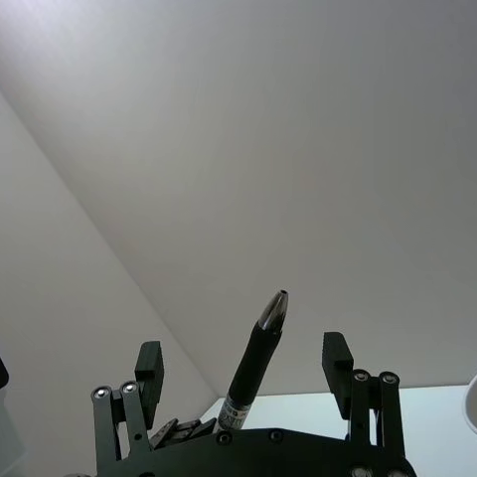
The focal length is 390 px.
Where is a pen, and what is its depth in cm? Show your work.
Position in the image: (266, 332)
Edges: (242, 356), (266, 366)
Span in the image = sqrt((266 - 242)^2 + (366 - 356)^2) = 26 px
Actual span: about 1.0 cm
Distance from the camera = focal length * actual span / span in the image = 390 * 1.0 / 26 = 15.0 cm
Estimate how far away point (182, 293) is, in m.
0.77
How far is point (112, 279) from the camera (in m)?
0.83
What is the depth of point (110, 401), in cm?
14.4
